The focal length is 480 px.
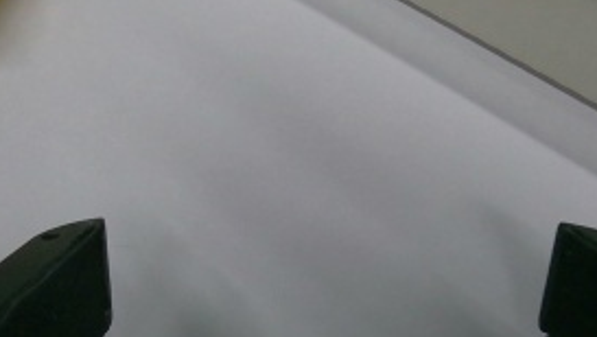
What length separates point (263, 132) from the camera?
5.33 inches

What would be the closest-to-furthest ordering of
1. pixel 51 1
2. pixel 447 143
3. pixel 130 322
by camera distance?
pixel 130 322, pixel 447 143, pixel 51 1

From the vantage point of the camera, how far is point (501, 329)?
110mm

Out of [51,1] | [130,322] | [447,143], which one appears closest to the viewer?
[130,322]

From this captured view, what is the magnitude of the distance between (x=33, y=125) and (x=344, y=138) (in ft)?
0.295

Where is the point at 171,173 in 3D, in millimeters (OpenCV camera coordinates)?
(-35, 2, 129)

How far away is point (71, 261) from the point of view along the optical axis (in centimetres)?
7.0

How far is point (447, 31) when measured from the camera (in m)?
0.153

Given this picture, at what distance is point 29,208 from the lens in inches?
4.85

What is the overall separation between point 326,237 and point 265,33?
0.070 m

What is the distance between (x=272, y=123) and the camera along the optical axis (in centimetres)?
13.7

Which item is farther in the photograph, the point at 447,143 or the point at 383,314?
the point at 447,143

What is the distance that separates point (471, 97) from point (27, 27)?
14.1cm

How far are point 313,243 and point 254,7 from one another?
0.271ft

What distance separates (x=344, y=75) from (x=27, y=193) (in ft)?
0.314

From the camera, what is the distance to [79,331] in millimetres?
72

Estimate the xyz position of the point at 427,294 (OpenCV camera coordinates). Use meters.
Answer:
(0.031, 0.030, 0.114)

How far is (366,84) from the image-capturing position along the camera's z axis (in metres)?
0.144

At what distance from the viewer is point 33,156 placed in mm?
131

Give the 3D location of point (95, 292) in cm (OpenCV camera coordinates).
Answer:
(-3.4, 2.1, 7.7)

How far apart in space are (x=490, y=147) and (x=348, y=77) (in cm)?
4.5

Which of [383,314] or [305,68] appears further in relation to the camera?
[305,68]
